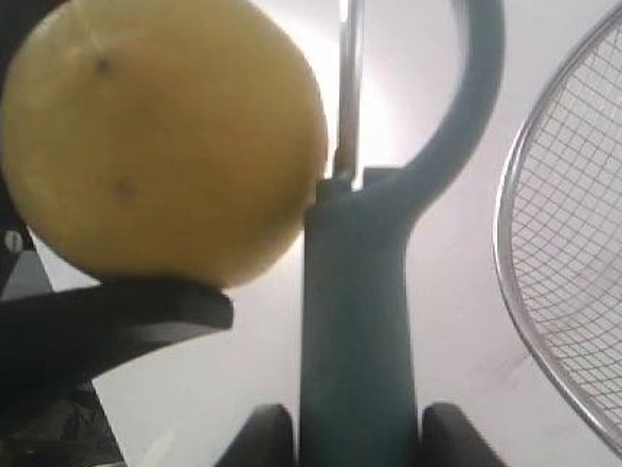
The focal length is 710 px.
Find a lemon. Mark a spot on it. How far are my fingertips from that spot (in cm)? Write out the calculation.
Where the fingertips would meet: pixel (343, 459), depth ≈ 12.0 cm
Lemon: pixel (163, 144), depth ≈ 11.1 cm
Forward = object depth - fingertip depth = 11.1 - 12.0 = -0.9 cm
Right of the fingertips ≈ -2.8 cm
Down from the fingertips ≈ -5.1 cm
Distance = √(forward² + right² + down²) = √((-0.9)² + (-2.8)² + (-5.1)²) = 5.9 cm
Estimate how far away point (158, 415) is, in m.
0.546
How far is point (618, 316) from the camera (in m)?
0.307
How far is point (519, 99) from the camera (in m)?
0.400
